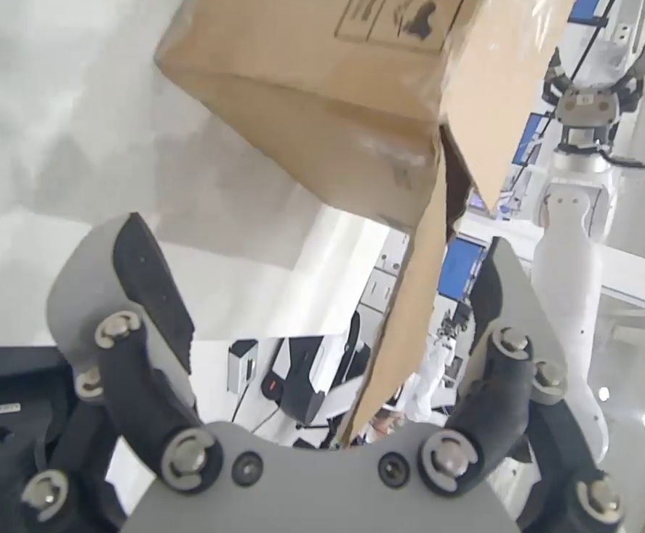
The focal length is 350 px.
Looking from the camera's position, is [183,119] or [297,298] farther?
[297,298]

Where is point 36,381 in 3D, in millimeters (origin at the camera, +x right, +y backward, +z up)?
(-491, -595, -199)

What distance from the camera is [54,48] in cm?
13.6

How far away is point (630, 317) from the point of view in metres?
4.407

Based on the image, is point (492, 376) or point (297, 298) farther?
point (297, 298)

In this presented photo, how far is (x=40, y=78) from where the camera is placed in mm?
137

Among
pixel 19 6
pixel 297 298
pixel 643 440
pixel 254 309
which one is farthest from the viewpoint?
pixel 643 440

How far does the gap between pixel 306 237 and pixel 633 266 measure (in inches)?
188.03

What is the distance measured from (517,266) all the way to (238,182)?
23.2 cm

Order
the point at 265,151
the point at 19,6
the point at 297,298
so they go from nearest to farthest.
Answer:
the point at 19,6, the point at 265,151, the point at 297,298

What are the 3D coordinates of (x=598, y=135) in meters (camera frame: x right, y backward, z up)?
(0.363, -0.428, 0.170)

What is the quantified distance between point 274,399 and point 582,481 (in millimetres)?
2204

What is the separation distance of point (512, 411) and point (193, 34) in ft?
0.678

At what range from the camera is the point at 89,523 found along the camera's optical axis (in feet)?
0.221

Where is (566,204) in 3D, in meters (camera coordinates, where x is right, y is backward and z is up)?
(0.344, -0.478, 0.086)

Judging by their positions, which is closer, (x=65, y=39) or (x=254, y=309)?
(x=65, y=39)

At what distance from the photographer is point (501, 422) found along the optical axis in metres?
0.069

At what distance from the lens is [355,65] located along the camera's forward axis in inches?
5.01

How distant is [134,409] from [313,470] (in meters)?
0.037

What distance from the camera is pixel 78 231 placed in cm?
18.3

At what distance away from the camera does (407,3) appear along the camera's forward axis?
0.122 m

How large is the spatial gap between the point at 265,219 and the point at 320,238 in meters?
0.161

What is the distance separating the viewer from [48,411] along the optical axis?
619mm
